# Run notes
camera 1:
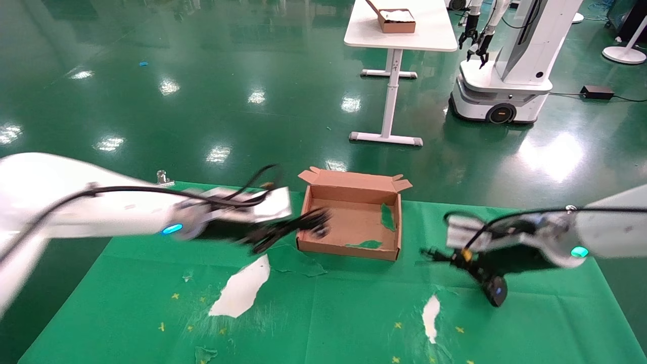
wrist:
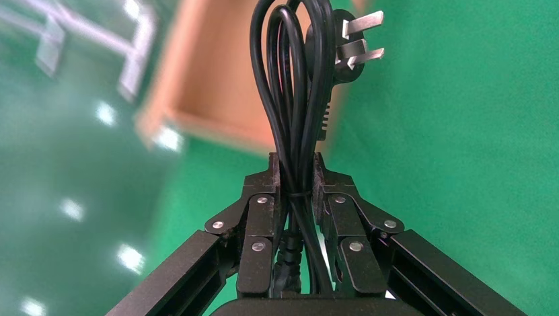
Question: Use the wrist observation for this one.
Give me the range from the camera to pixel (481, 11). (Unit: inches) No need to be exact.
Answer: 10

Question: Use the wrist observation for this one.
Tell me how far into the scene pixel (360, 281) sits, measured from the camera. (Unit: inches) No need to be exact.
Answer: 3

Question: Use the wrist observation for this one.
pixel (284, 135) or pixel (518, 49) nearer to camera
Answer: pixel (284, 135)

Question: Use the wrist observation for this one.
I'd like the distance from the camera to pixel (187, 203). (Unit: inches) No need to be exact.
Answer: 14

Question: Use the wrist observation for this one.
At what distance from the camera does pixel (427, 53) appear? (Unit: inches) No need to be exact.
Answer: 10

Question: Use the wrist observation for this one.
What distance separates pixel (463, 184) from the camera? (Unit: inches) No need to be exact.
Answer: 9

